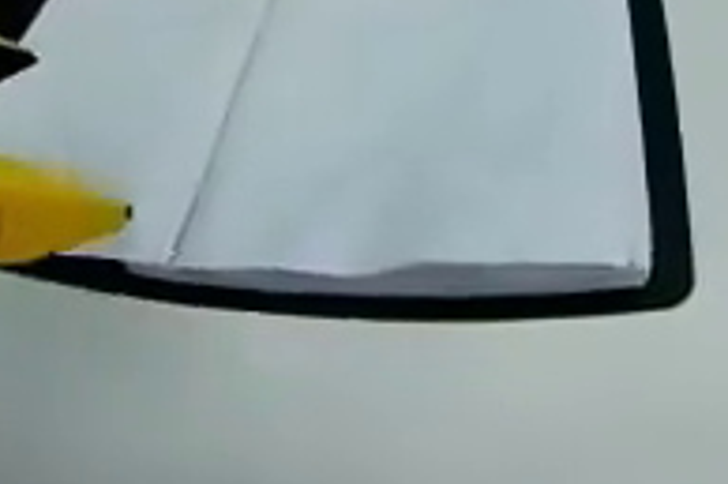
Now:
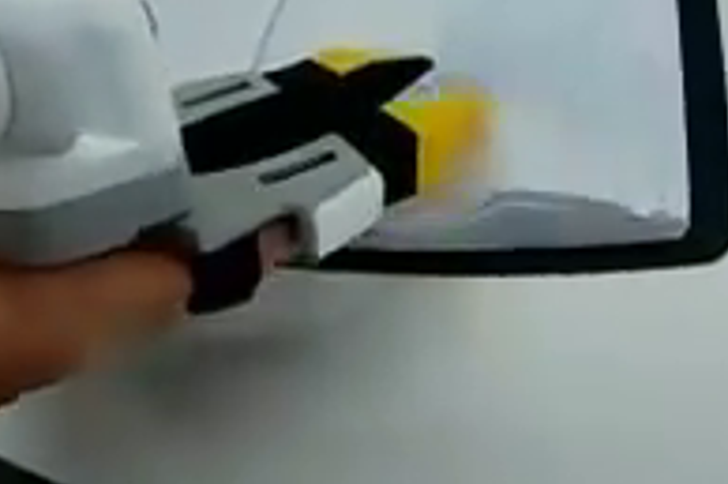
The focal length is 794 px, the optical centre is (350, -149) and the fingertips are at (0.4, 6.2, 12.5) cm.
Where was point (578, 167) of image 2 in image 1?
[546, 222]
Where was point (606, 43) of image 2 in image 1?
[569, 106]
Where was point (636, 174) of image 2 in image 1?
[602, 227]
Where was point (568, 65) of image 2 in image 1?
[534, 127]
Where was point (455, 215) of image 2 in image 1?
[430, 266]
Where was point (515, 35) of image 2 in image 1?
[483, 98]
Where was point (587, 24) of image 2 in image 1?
[551, 89]
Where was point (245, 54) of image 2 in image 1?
[214, 109]
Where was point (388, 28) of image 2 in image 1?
[357, 87]
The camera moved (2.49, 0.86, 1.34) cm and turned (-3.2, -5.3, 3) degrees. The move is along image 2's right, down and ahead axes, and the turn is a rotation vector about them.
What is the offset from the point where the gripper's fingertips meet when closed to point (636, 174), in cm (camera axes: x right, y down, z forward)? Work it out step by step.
Match in image 1: (602, 227)
Lens distortion: too large to triangulate
Depth ≈ 23.2 cm
Right of the camera ≈ 9.3 cm
Down from the camera ≈ 10.6 cm
From the fingertips = (right, down, depth) - fingertips = (9.3, 10.6, 23.2) - (0.4, 6.2, 12.5) = (8.9, 4.4, 10.7) cm
Between the fingers? no
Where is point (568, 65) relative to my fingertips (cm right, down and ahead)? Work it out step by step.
Match in image 1: (534, 127)
Lens distortion: large, but it has little effect on this depth
With the camera's turn undone = (534, 127) rotated by (3.2, 5.3, -3) degrees = (623, 73)
Parallax in x = 623 - 568 = 55 px
Pixels from centre = 623 - 350 = 273 px
Depth = (focal length · move right - pixels from centre · move ahead) / parallax = (794 · 2.49 - 273 · 1.34) / 55 = (1977.06 - 365.82) / 55 = 1611.24 / 55 = 29.3 cm
Right of the camera ≈ 8.5 cm
Down from the camera ≈ 8.4 cm
From the fingertips = (right, down, depth) - fingertips = (8.5, 8.4, 29.3) - (0.4, 6.2, 12.5) = (8.1, 2.2, 16.8) cm
Between the fingers? no
